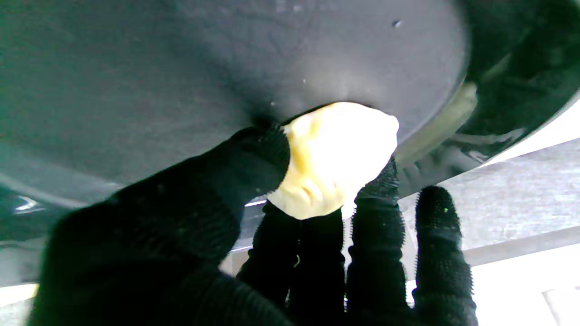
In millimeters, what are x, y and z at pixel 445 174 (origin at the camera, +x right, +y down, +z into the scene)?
(92, 6, 154)

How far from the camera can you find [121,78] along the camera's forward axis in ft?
0.206

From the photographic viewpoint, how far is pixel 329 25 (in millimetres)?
66

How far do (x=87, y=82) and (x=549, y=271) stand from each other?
1.754 ft

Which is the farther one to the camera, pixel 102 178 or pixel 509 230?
pixel 509 230

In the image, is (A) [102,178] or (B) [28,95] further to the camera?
(A) [102,178]

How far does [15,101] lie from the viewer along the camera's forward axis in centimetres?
6.1

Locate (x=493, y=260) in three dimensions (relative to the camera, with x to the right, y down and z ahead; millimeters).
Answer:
(292, 143, 364)

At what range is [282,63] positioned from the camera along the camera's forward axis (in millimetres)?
73

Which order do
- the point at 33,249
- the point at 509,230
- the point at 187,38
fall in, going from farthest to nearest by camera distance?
the point at 509,230
the point at 33,249
the point at 187,38

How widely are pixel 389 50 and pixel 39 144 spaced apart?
0.381 ft

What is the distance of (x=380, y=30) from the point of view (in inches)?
2.81

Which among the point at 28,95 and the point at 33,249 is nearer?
the point at 28,95

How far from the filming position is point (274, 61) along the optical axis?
72 mm

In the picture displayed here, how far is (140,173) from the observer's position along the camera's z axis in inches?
4.39

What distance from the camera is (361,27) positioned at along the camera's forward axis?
6.9cm

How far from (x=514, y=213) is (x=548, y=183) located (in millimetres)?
74

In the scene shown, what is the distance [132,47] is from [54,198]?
0.082 metres

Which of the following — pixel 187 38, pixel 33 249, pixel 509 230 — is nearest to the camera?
pixel 187 38

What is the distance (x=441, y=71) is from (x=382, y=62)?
0.031m

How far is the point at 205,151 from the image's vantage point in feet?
0.358

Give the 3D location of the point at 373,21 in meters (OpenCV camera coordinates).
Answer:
(0.021, -0.040, 0.068)

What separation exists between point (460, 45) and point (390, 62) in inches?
0.99
